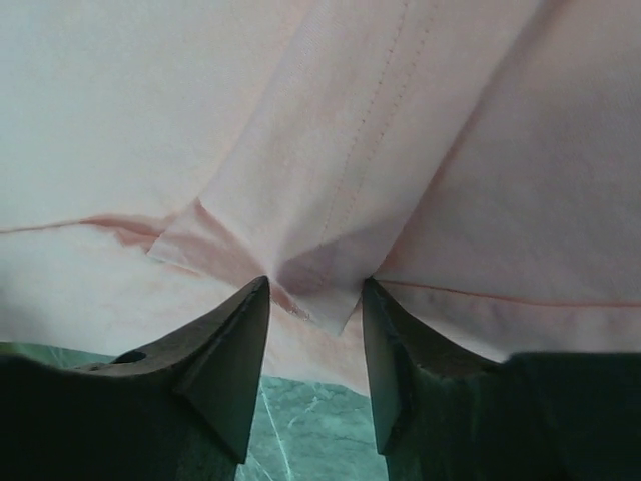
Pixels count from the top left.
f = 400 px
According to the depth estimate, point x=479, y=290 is 153 mm from the camera.
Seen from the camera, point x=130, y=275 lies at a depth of 243 mm.
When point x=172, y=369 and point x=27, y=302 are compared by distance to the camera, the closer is point x=172, y=369.
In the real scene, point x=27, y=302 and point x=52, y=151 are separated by 212 mm, point to point.
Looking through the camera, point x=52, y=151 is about 219 mm away.
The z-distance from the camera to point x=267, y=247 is 194 mm.
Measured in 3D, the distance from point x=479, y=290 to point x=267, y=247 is 99 mm.
